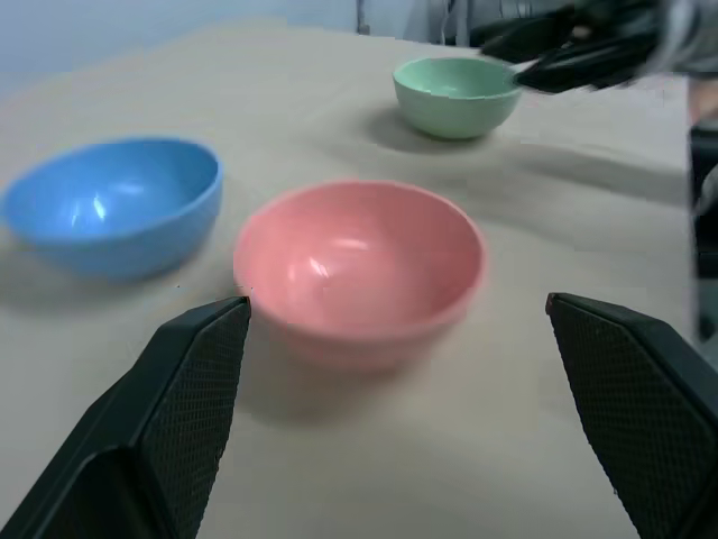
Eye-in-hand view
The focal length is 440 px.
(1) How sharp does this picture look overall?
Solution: It looks rather soft and blurry, especially around the dark gripper at the top right.
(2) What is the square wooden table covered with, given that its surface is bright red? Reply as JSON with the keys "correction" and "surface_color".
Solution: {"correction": "The surface is not bright red, and nothing shows it to be square or wooden; it is a pale, off-white surface.", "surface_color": "off-white"}
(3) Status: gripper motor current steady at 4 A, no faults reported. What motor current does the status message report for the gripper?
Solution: 4 A
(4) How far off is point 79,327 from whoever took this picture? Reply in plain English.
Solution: It's roughly 0.258 m from the lens.
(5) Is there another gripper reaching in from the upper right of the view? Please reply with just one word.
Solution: Yes
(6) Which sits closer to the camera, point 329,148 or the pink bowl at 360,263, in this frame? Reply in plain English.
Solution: the pink bowl at 360,263
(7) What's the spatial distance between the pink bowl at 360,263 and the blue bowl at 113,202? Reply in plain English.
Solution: roughly 0.196 m
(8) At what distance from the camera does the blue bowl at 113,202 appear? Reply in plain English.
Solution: About 0.330 m from the camera.
